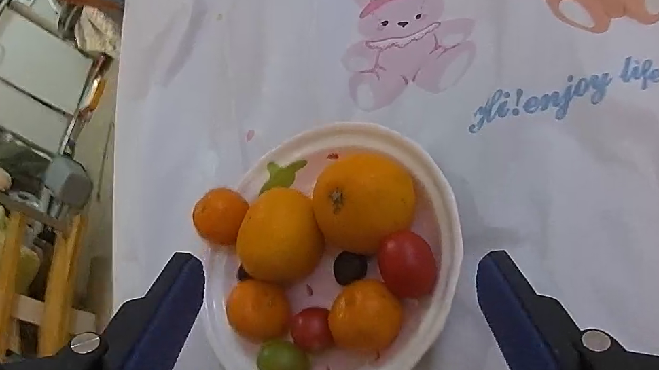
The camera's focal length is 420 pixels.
1. What's the depth to the green fruit at (287, 367)? Tell me briefly.
I'd estimate 22 centimeters.
2. Before the grasp: does the red tomato at (407, 263) fit within a 2 centimeters grip aperture? Reply YES or NO.
NO.
3. Please report the distance between the lens and the red tomato at (407, 263). Tell me briefly.
Somewhere near 22 centimeters.
